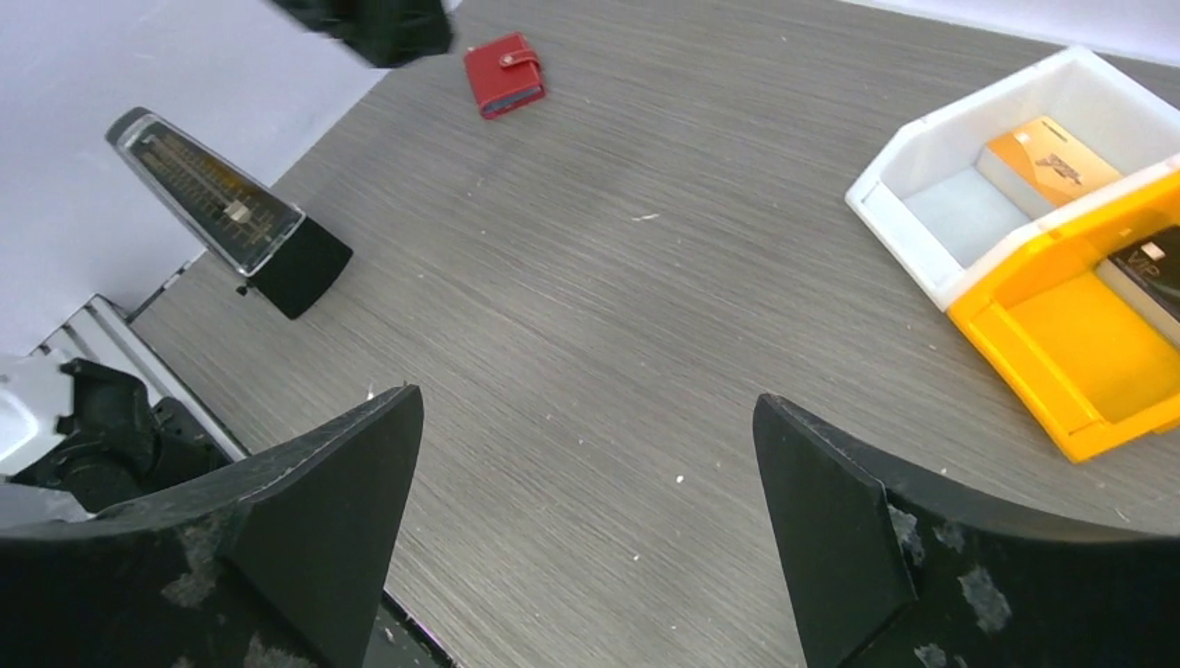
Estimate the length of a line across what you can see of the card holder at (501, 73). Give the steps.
Actual span ≈ 7.9 cm
Opposite edges: (472, 87), (539, 63)
Apparent span = √((539 − 472)² + (87 − 63)²) = 71 px
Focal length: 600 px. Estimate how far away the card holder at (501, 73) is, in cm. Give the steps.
Distance = focal length × actual span ÷ apparent span = 600 × 7.9 ÷ 71 = 66.8 cm
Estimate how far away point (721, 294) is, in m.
0.49
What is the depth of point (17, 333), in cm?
63.8
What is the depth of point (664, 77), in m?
0.63
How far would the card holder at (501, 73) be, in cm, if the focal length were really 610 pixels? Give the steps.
Distance = focal length × actual span ÷ apparent span = 610 × 7.9 ÷ 71 = 67.9 cm
